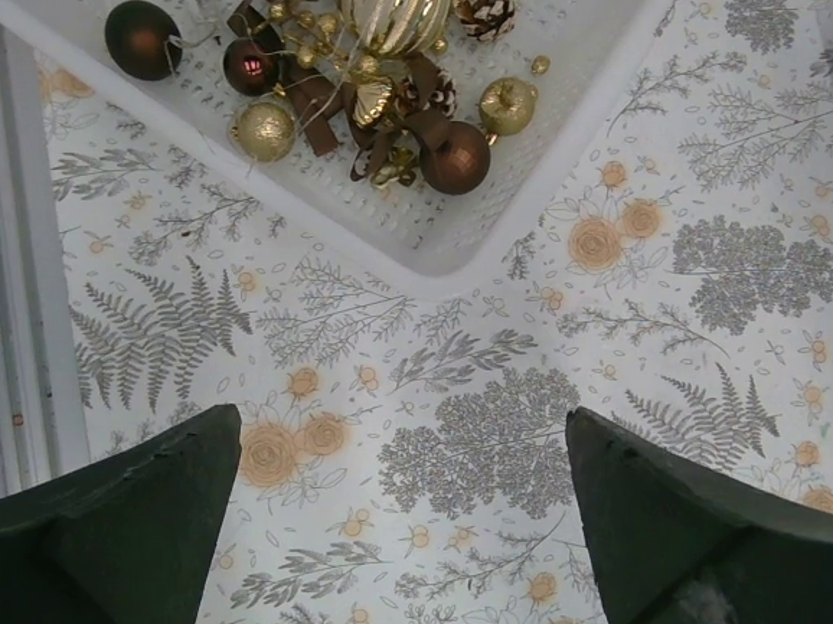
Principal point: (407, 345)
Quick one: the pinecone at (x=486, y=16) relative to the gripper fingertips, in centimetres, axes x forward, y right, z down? (23.2, 5.6, -24.4)
